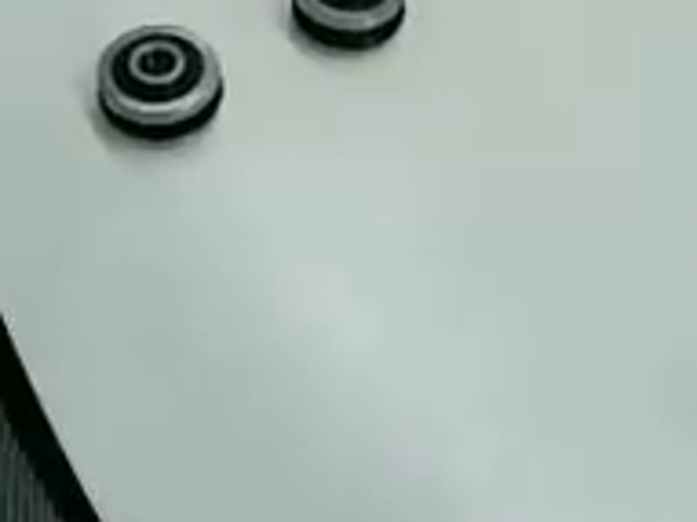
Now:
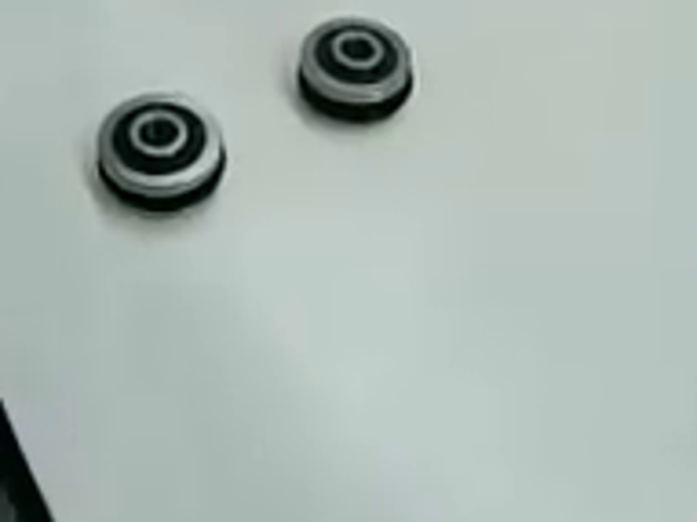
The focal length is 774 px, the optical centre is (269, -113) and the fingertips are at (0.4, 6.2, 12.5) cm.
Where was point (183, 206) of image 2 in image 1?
[181, 134]
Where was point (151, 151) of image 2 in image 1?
[150, 80]
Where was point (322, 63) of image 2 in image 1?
out of view
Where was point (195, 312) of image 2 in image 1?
[195, 245]
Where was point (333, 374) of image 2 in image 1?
[335, 298]
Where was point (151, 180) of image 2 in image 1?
[150, 108]
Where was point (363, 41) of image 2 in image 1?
out of view
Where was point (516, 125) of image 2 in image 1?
[507, 56]
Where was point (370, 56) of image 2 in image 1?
out of view
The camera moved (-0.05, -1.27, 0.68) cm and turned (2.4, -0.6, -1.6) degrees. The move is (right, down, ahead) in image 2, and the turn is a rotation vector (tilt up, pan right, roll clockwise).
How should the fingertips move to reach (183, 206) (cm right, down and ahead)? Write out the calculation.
Same point in image 1: (181, 134)
Lens distortion: too large to triangulate
Depth ~ 24.0 cm
Right of the camera ~ -2.8 cm
Down from the camera ~ 10.6 cm
Offset = (right, down, depth) - fingertips = (-2.8, 10.6, 24.0) - (0.4, 6.2, 12.5) = (-3.2, 4.4, 11.5) cm
Between the fingers? no
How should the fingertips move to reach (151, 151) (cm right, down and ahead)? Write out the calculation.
Same point in image 1: (150, 80)
Lens distortion: too large to triangulate
Depth ~ 24.1 cm
Right of the camera ~ -3.9 cm
Down from the camera ~ 8.6 cm
Offset = (right, down, depth) - fingertips = (-3.9, 8.6, 24.1) - (0.4, 6.2, 12.5) = (-4.3, 2.4, 11.6) cm
Between the fingers? no
